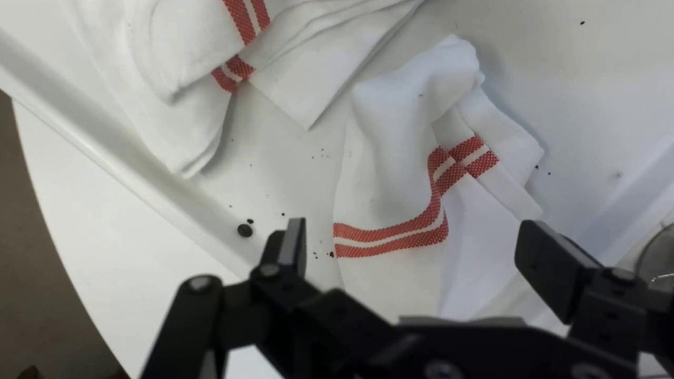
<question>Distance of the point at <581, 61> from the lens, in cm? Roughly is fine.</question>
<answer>Maybe 25 centimeters.</answer>
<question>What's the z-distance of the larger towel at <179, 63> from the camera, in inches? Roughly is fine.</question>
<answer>That's 8 inches.</answer>
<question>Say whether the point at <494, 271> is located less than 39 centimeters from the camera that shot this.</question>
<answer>yes</answer>
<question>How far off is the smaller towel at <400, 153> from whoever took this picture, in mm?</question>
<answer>The smaller towel at <400, 153> sits about 199 millimeters away.</answer>
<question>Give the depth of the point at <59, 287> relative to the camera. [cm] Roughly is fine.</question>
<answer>Looks like 110 centimeters.</answer>
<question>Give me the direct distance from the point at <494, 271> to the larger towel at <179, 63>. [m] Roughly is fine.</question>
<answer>About 0.22 meters.</answer>
